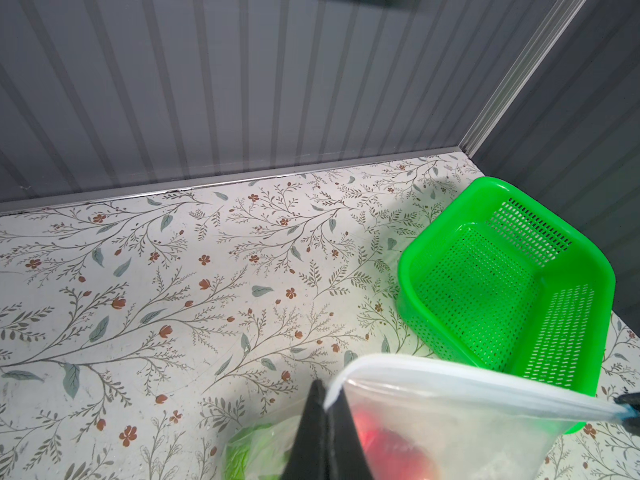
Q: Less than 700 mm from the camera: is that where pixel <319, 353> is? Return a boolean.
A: true
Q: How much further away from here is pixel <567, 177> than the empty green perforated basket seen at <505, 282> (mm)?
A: 97 mm
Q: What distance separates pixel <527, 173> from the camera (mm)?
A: 681 mm
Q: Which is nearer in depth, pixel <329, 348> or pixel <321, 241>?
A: pixel <329, 348>
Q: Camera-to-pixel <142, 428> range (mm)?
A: 296 mm
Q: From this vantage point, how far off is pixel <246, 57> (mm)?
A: 408 mm
